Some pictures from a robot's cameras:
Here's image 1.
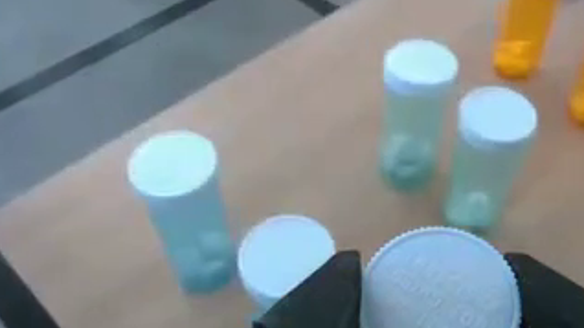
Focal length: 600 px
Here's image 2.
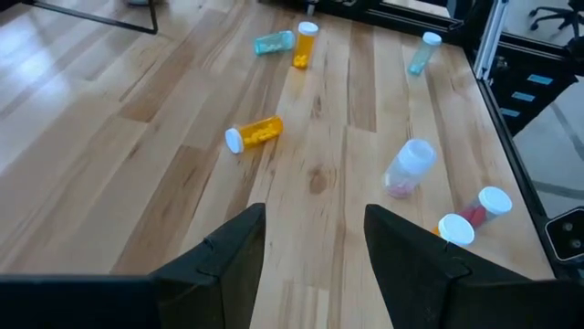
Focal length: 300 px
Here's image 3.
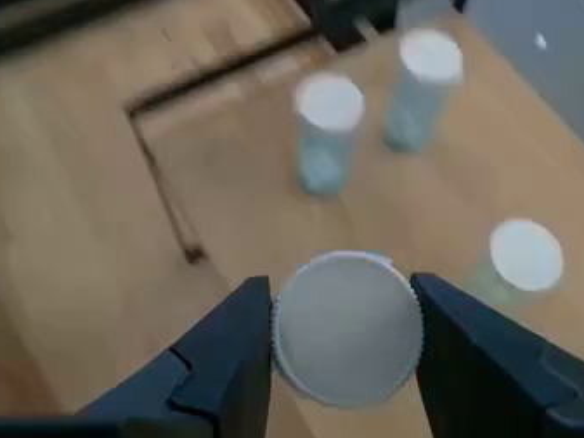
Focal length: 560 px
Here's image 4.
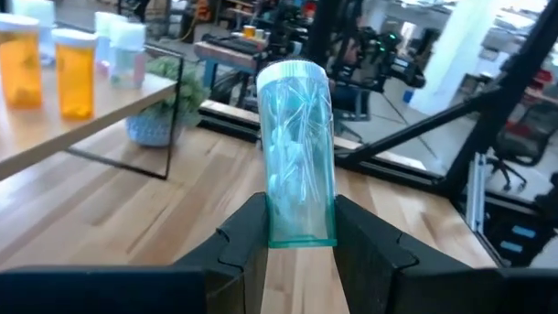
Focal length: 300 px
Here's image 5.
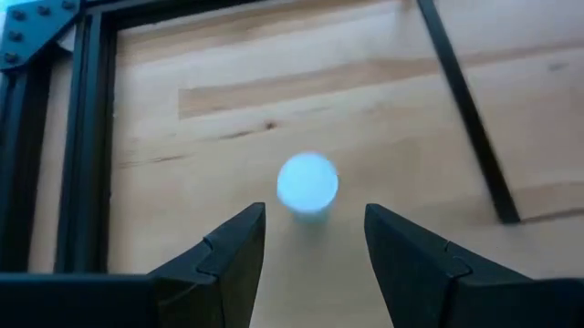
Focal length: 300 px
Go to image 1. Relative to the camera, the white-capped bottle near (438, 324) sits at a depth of 89mm.
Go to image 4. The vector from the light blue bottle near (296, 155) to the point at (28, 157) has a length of 179mm.
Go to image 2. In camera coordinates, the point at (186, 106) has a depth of 359mm.
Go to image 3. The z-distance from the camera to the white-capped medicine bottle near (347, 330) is 94mm.
